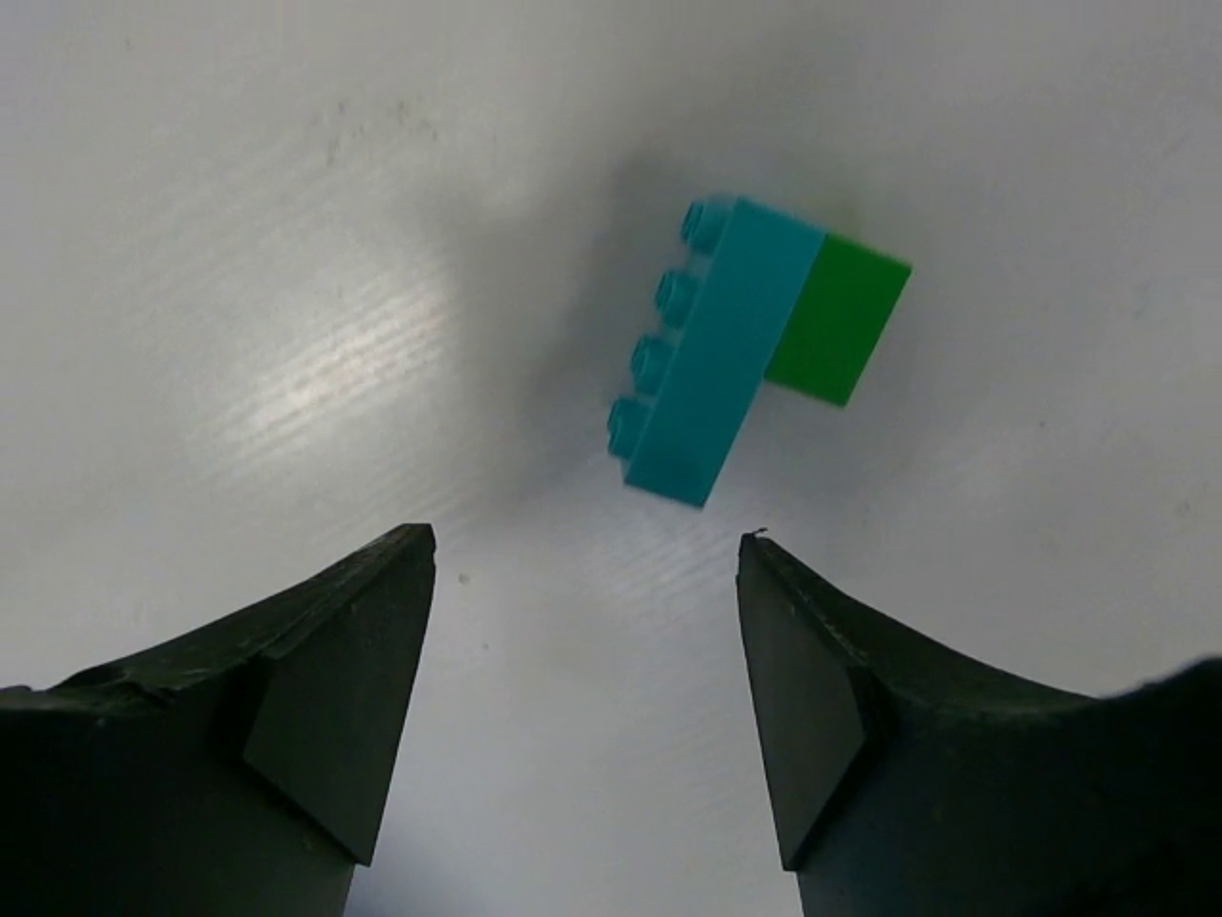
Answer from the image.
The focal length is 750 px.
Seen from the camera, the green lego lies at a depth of 5.9 inches.
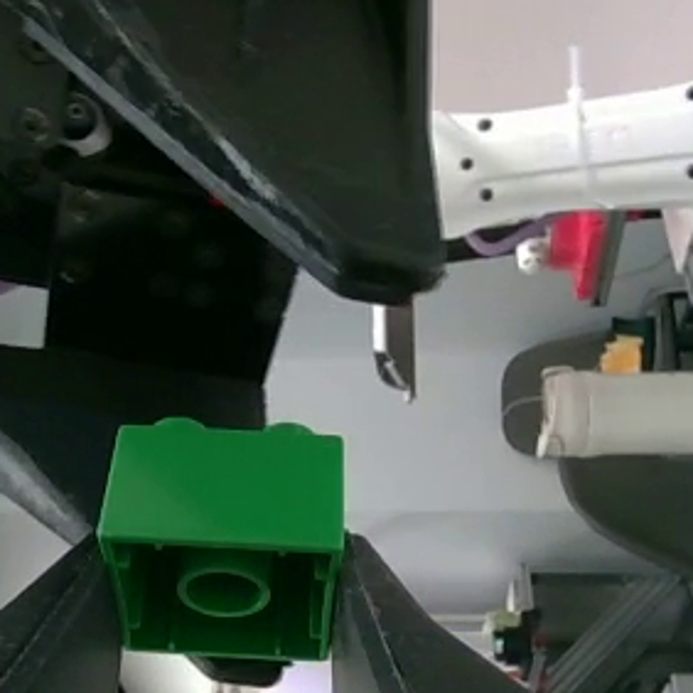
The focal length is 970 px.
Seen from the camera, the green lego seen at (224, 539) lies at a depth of 4.7 inches.
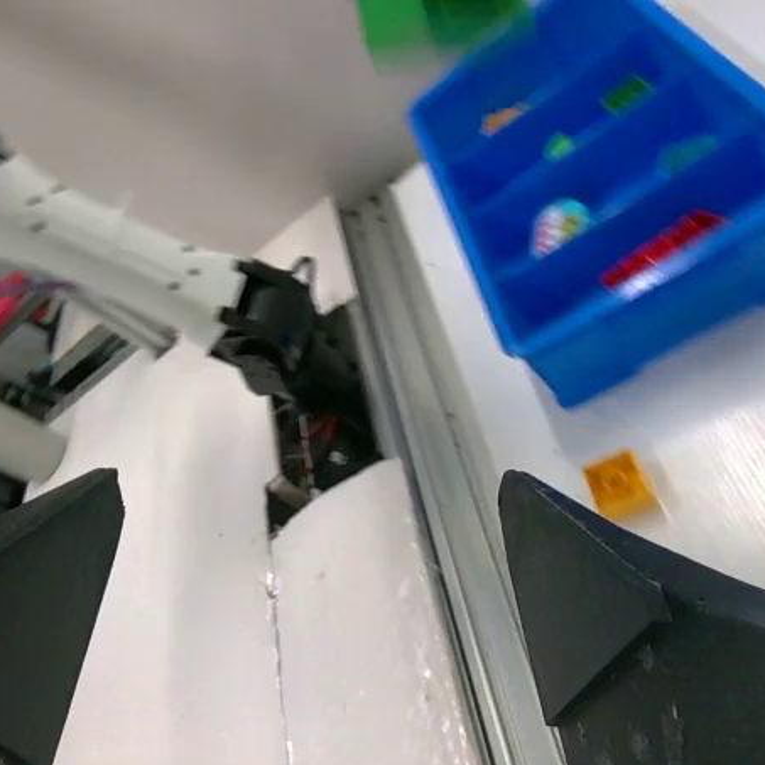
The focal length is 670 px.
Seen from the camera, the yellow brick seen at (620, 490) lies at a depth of 15.3 inches.
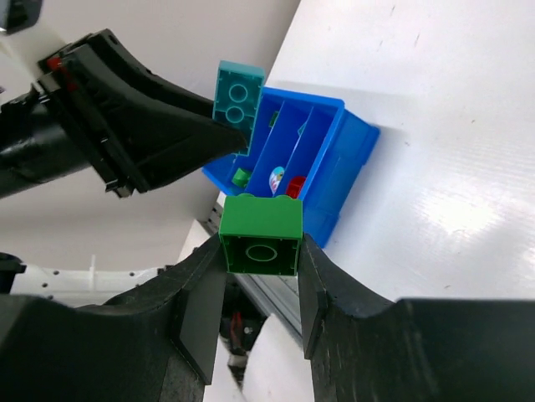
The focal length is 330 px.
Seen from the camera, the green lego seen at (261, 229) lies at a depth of 4.9 inches.
